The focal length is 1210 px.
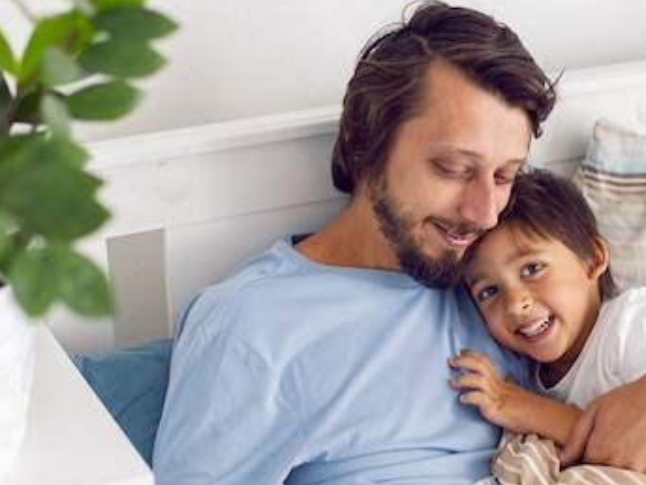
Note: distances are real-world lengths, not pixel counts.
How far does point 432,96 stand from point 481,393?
36cm

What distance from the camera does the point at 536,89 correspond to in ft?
4.89

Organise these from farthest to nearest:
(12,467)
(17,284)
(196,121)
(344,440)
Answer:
(196,121) → (344,440) → (12,467) → (17,284)

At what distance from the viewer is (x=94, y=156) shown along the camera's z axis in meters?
1.51

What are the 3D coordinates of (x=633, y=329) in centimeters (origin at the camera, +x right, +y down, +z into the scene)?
(40, 11, 153)

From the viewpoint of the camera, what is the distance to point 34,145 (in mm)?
802

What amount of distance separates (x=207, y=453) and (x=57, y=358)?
0.19 metres

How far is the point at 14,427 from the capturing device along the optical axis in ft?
3.40

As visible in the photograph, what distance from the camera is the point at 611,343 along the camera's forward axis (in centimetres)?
153

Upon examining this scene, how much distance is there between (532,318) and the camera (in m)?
1.51

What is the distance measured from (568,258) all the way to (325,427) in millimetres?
421

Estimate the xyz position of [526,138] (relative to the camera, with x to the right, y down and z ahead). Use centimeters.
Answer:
(26, -13, 151)

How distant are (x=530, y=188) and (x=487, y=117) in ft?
0.59

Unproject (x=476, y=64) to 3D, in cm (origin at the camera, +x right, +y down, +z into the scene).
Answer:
(19, -22, 147)

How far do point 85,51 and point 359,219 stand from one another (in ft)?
2.25

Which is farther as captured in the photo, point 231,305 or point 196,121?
point 196,121

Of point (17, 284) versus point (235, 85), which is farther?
point (235, 85)

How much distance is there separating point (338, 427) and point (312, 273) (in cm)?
20

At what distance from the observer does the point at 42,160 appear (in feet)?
2.59

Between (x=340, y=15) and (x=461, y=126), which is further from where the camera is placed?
(x=340, y=15)

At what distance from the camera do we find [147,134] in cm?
160

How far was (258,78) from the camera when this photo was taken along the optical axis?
170 centimetres

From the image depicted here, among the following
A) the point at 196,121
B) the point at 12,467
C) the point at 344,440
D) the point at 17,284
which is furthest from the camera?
the point at 196,121
